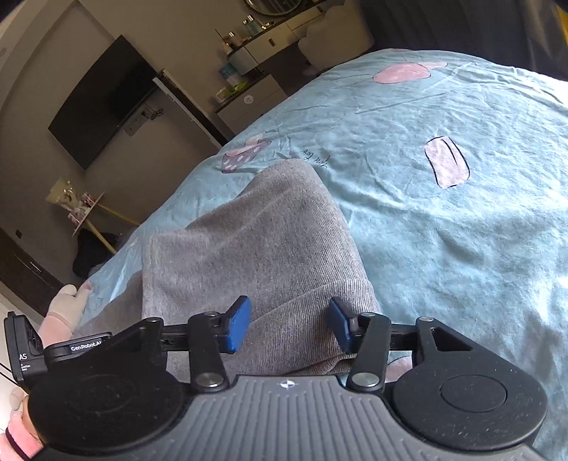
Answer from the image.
Q: Find the depth of pixel (118, 209).
A: 2.0 metres
Q: Camera distance of pixel (103, 269)?
A: 0.8 metres
Q: Am I right that pixel (242, 97) is closer to the camera than pixel (136, 235), or not?
A: no
